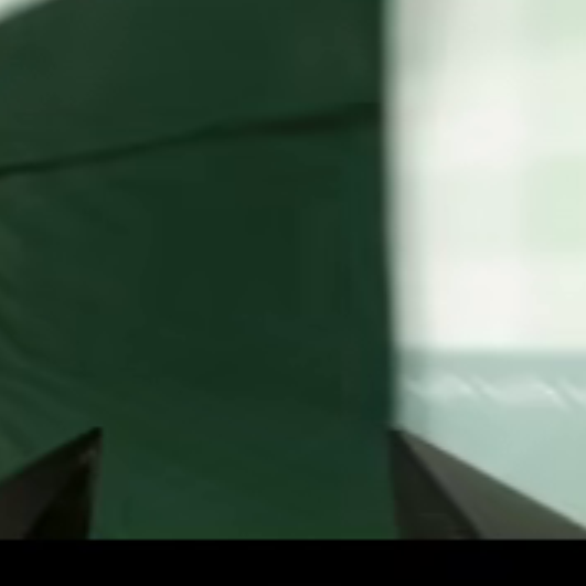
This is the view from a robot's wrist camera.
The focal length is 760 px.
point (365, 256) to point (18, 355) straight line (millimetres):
264
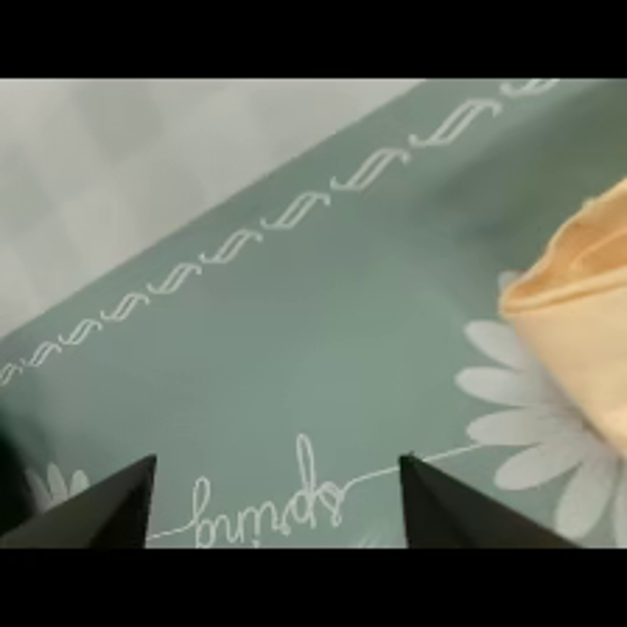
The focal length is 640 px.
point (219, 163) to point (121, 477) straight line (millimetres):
158
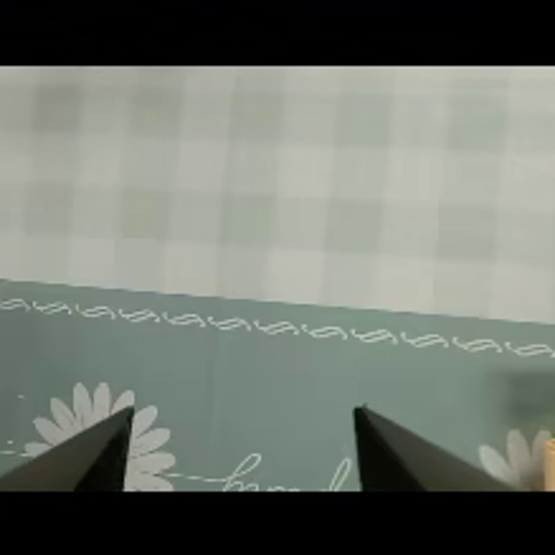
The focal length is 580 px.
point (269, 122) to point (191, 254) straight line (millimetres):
114
